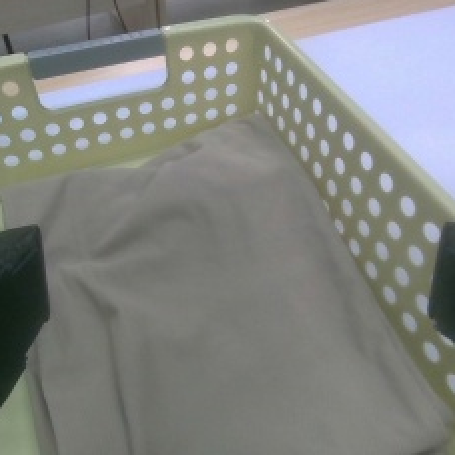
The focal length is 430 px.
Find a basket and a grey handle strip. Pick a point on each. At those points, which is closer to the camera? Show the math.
Basket: at (330, 146), depth: about 22.3 cm
Grey handle strip: at (92, 54), depth: about 24.7 cm
Depths: 22.3 < 24.7
Answer: basket
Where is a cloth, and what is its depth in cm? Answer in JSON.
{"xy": [202, 224], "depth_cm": 22.7}
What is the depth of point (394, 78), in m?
0.36
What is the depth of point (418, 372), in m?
0.19
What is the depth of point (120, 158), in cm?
29.8
